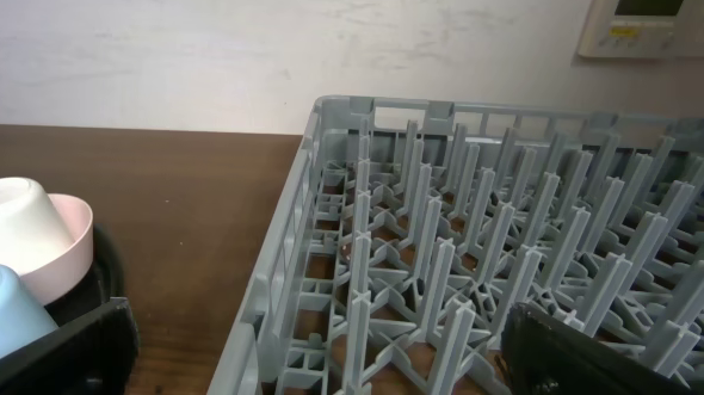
required lateral move for the small white cup at (10, 228): left
approach-axis distance from fingertips to the small white cup at (10, 228) (meters): 0.164
